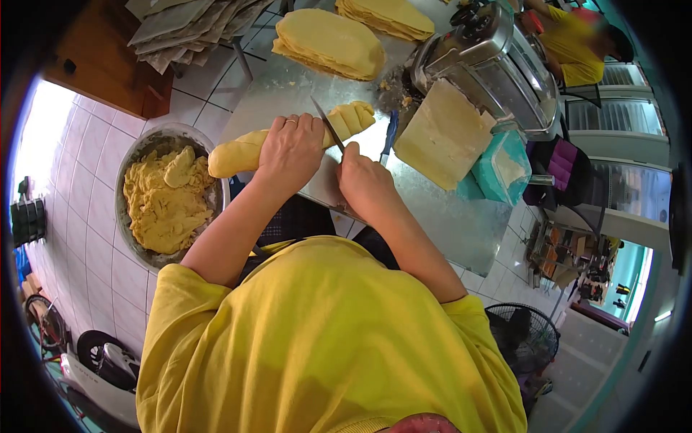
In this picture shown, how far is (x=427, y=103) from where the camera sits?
0.333 metres

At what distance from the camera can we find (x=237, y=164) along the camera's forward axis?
0.279 m

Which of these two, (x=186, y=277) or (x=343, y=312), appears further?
(x=186, y=277)

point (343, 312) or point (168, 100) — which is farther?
point (168, 100)

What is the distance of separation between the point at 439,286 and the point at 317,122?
0.284m

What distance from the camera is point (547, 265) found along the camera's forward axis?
150.0 cm

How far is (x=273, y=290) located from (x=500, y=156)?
1.859ft

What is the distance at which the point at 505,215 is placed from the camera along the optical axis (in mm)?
506

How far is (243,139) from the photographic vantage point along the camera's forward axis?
269mm

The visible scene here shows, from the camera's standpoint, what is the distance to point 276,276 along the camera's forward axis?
19.9 cm

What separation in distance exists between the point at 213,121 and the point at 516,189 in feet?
3.786

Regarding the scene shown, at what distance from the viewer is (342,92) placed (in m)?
0.340

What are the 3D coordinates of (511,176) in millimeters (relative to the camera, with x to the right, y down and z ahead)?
(415, -109, 449)

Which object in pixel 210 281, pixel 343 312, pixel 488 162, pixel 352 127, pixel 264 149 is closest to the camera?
pixel 343 312

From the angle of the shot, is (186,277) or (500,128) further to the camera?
(500,128)

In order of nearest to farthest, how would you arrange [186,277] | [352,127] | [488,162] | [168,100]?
[186,277]
[352,127]
[488,162]
[168,100]

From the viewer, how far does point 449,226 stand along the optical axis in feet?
1.462

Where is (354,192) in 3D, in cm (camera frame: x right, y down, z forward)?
(0.6, -3.4, 28.8)

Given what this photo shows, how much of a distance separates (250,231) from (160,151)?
516 millimetres

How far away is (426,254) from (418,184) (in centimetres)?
16.7

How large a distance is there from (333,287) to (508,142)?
1.729 feet

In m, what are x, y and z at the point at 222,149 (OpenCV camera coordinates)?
(-0.178, -0.096, 0.262)

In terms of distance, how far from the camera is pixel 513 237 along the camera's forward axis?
1.496 metres
